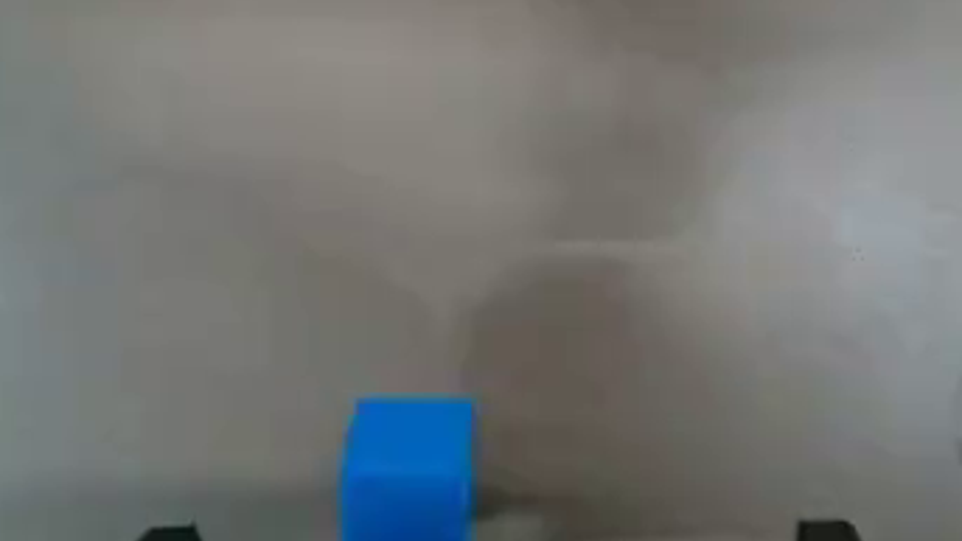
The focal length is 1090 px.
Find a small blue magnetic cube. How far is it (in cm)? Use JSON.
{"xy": [408, 461], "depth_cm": 14.0}
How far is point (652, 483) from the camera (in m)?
0.209
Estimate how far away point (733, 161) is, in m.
0.187
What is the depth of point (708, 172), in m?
0.188
